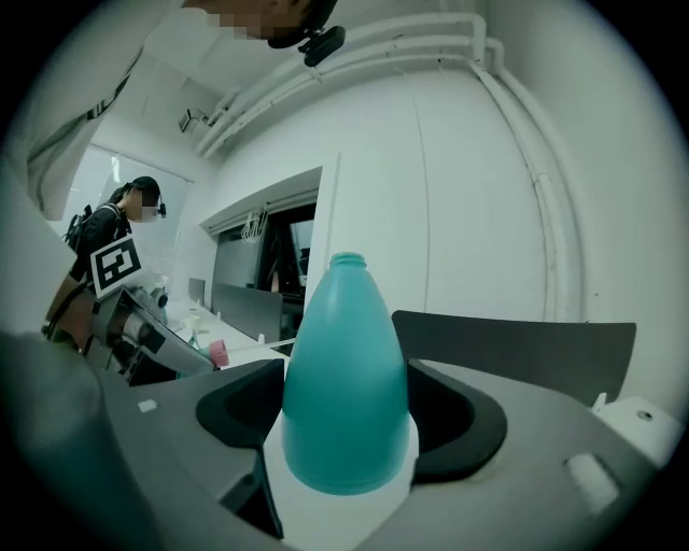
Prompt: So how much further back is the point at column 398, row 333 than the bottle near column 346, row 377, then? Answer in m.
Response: 0.324

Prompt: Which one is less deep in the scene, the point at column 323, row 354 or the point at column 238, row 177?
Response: point at column 323, row 354

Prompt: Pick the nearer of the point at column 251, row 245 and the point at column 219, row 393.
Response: point at column 219, row 393

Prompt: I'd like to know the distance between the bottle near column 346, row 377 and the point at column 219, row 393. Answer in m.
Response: 0.049

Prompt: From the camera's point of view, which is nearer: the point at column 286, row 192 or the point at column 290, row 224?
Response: point at column 286, row 192

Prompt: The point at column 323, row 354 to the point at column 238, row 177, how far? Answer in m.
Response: 2.036

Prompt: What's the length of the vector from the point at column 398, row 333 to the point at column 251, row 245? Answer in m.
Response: 1.651

